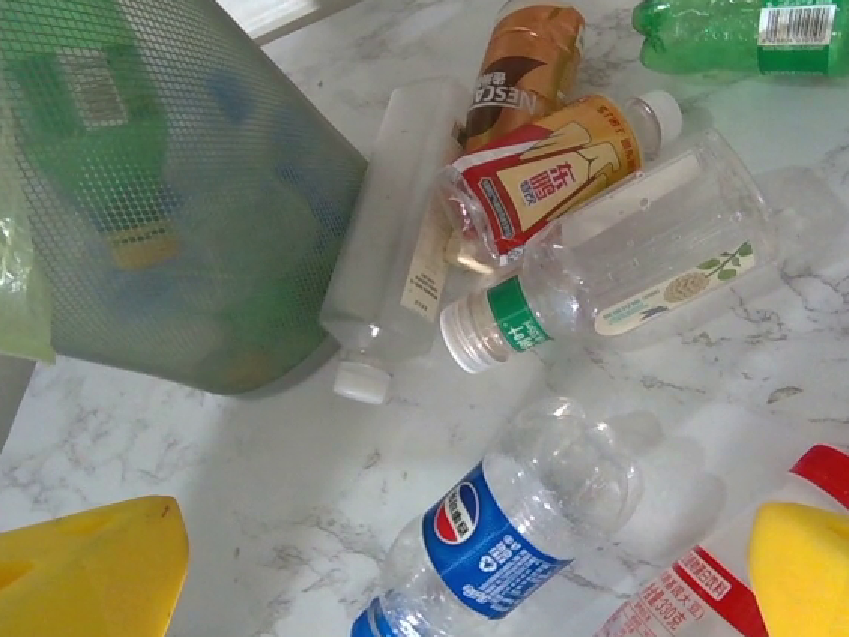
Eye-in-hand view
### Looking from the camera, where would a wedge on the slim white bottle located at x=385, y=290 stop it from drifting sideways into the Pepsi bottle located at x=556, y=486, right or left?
Right.

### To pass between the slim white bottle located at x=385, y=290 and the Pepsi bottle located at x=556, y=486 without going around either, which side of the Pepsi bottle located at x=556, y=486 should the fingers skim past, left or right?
Left.

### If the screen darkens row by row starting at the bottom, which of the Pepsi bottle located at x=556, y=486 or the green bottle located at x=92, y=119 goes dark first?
The Pepsi bottle.

